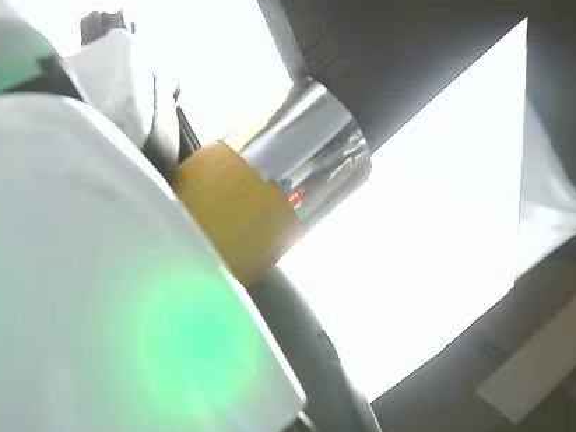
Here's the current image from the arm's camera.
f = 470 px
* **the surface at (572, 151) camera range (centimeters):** 59.2
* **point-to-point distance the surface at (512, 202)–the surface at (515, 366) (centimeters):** 138.1
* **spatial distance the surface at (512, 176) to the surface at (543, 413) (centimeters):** 149.8
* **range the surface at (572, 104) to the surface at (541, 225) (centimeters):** 16.8
